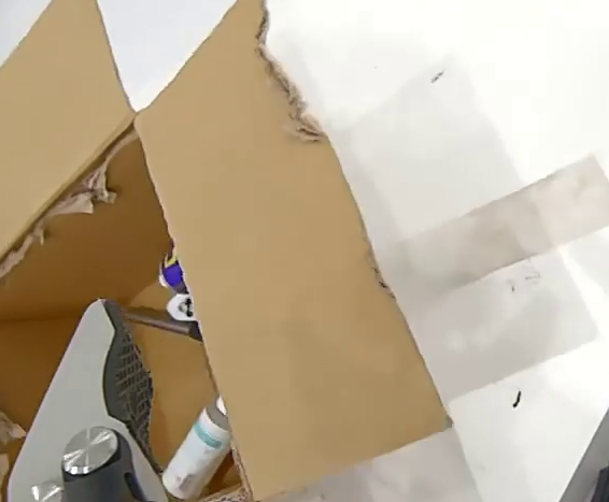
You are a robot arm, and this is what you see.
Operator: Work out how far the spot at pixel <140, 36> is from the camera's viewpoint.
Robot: ~73.2in
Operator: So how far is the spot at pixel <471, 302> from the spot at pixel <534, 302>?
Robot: ~1.8in
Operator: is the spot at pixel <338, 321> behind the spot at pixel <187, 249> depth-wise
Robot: no
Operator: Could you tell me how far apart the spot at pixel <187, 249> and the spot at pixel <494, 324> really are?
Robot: ~8.0in
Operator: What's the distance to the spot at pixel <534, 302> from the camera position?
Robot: ~13.0in
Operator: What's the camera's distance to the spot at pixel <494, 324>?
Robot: ~13.7in
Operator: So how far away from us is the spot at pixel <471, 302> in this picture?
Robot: ~14.2in
